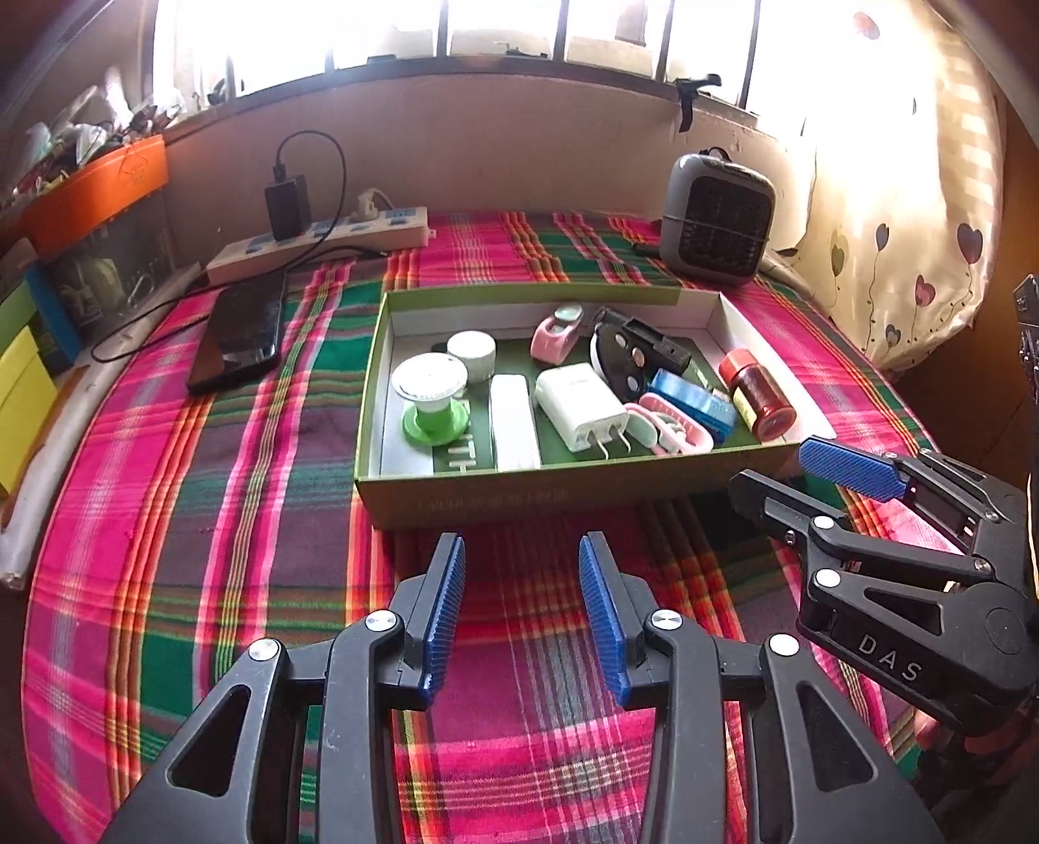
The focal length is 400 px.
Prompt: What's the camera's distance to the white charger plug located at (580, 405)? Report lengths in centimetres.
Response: 18.9

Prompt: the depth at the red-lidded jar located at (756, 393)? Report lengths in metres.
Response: 0.200

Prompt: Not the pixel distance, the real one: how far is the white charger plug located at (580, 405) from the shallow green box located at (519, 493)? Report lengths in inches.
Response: 2.4

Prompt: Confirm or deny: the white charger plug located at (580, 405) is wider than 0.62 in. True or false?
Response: true

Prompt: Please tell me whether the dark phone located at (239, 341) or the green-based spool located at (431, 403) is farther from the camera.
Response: dark phone

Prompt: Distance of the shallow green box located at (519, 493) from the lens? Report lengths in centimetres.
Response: 15.1

